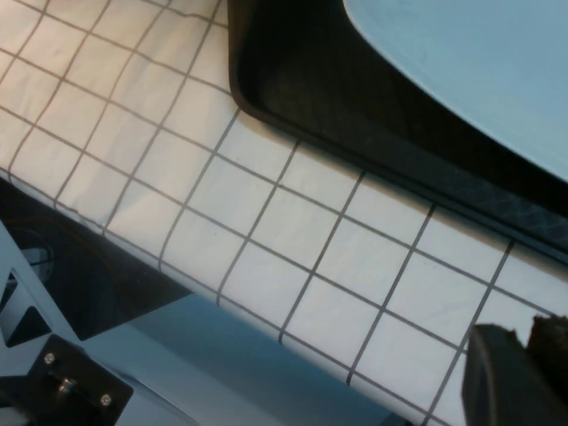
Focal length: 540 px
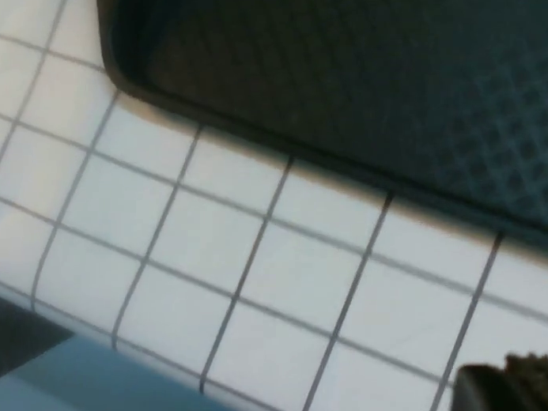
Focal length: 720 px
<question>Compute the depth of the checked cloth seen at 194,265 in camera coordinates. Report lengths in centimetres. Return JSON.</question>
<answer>{"result_cm": 33.6}</answer>
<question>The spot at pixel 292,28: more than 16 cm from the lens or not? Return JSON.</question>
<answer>{"result": true}</answer>
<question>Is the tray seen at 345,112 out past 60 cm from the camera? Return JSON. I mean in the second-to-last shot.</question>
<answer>{"result": false}</answer>
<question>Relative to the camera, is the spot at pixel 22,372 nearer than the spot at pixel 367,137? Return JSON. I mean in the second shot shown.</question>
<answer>{"result": false}</answer>
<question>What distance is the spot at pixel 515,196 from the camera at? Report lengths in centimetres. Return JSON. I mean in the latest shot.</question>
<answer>{"result_cm": 30.8}</answer>
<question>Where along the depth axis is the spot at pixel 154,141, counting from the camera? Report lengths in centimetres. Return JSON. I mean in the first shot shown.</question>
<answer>{"result_cm": 38.2}</answer>
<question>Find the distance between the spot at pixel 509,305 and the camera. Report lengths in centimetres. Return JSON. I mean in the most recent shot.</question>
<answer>{"result_cm": 30.4}</answer>
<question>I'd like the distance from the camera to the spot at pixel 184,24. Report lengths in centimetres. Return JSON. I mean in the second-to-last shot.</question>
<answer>{"result_cm": 39.4}</answer>
